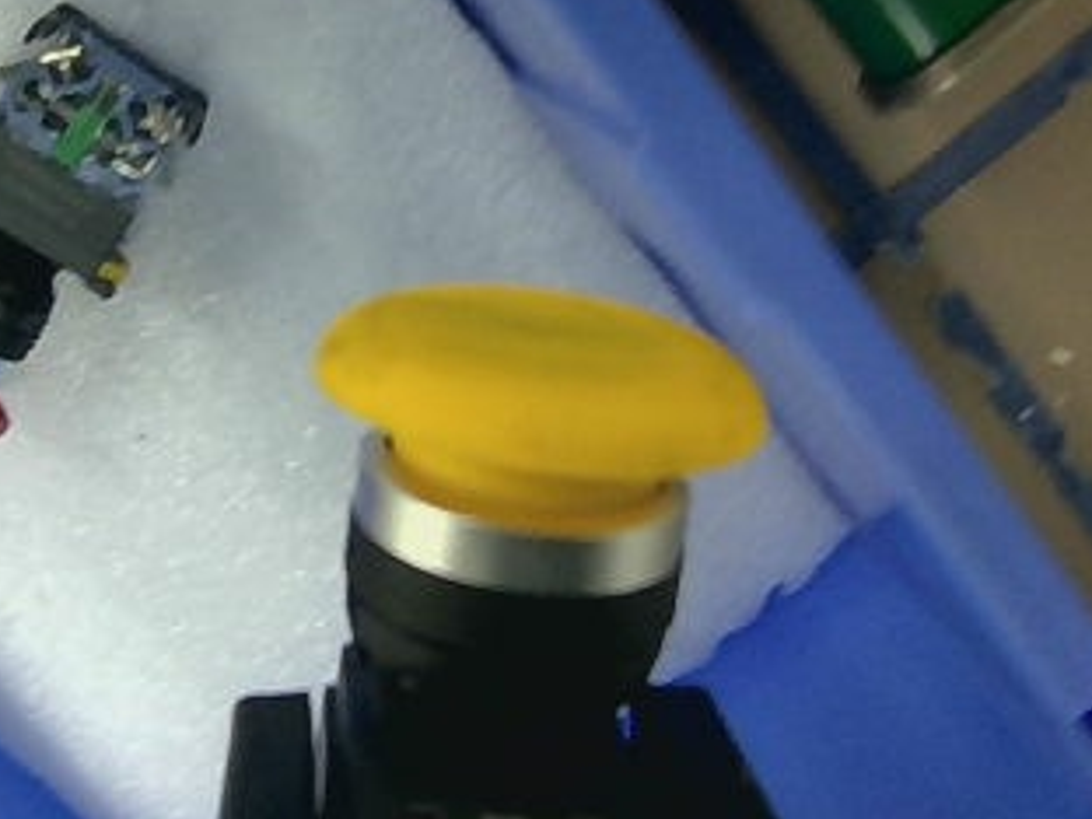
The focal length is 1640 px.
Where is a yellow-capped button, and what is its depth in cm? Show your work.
Pixel: (533, 407)
Edge pixels: (331, 395), (767, 427)
Size in the image = sqrt((767 - 331)^2 + (427 - 395)^2) = 437 px
Real size ≈ 3.6 cm
Distance from the camera = focal length * real size / size in the image = 1640 * 3.6 / 437 = 13.5 cm
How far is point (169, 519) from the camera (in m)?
0.326
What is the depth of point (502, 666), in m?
0.132
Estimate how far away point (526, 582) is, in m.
0.131
